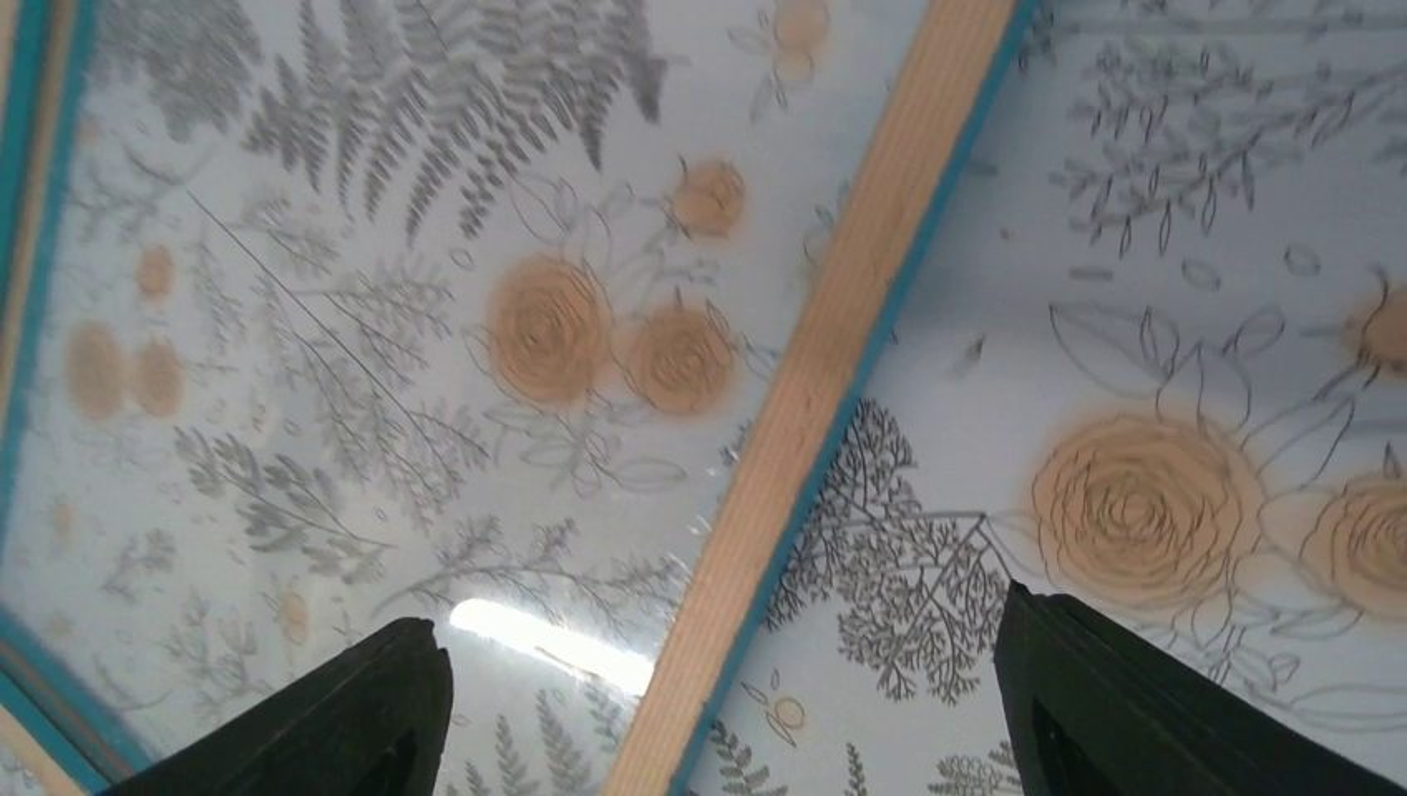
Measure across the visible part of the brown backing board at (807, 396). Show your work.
Real size ≈ 1.4 cm
Endpoints: (774, 382), (836, 409)
Apparent size = √((836 - 774)² + (409 - 382)²) = 68 px
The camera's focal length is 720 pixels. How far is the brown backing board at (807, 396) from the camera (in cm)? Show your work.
Distance from the camera = focal length · real size / apparent size = 720 · 1.4 / 68 = 14.8 cm
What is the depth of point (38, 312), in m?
0.29
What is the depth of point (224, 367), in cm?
24.7
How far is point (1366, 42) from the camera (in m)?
0.12
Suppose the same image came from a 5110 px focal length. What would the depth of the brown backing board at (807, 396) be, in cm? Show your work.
Distance from the camera = focal length · real size / apparent size = 5110 · 1.4 / 68 = 105.2 cm
